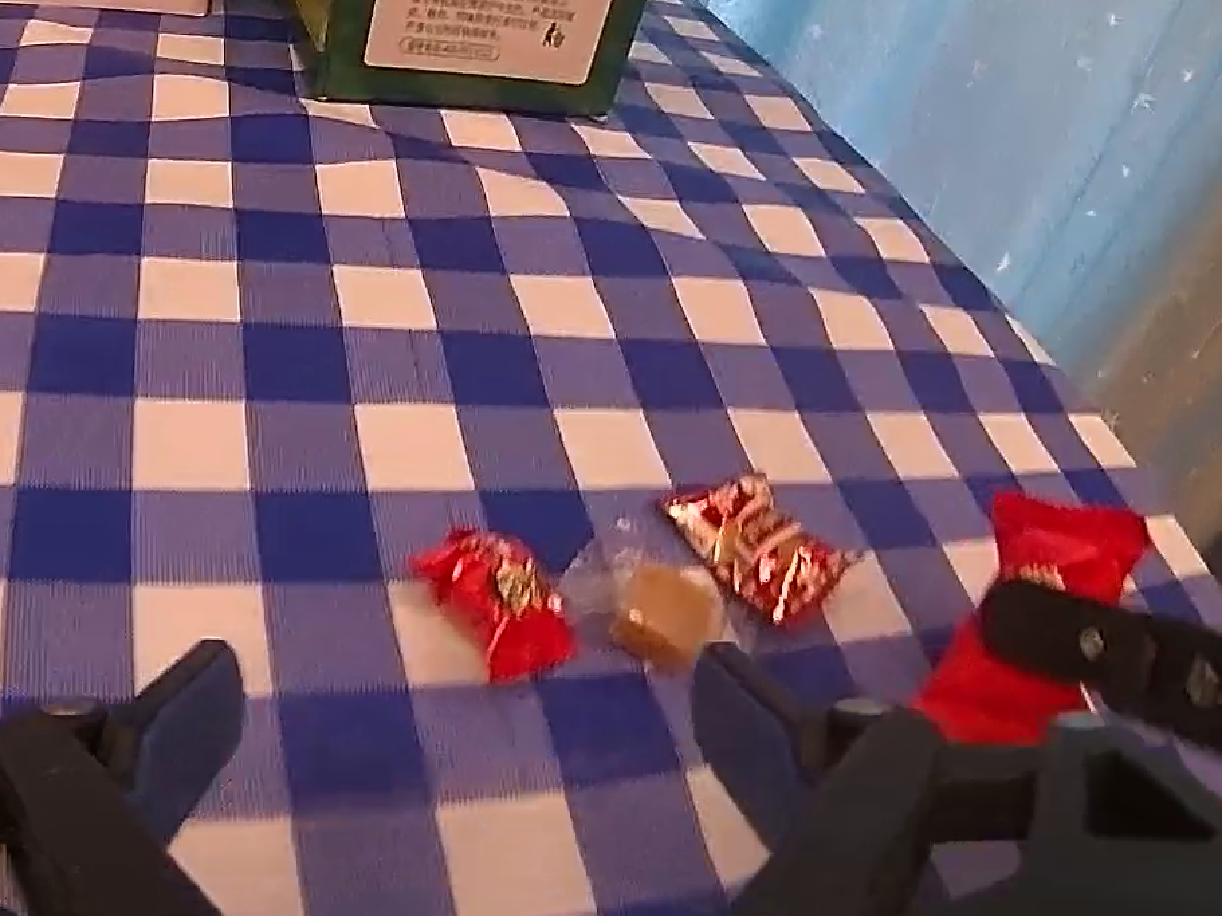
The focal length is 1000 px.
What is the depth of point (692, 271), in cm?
33.5
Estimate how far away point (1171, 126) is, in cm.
71.7
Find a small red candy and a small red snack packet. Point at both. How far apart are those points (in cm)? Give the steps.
Small red candy: at (757, 550), depth: about 24.2 cm
Small red snack packet: at (488, 586), depth: about 21.4 cm
Offset across the image: about 6.8 cm
Depth offset = 24.2 - 21.4 = 2.8 cm
Straight-line distance = sqrt(offset across the image^2 + depth offset^2) = sqrt(6.8^2 + 2.8^2) = 7.4 cm
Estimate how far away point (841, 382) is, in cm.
31.8
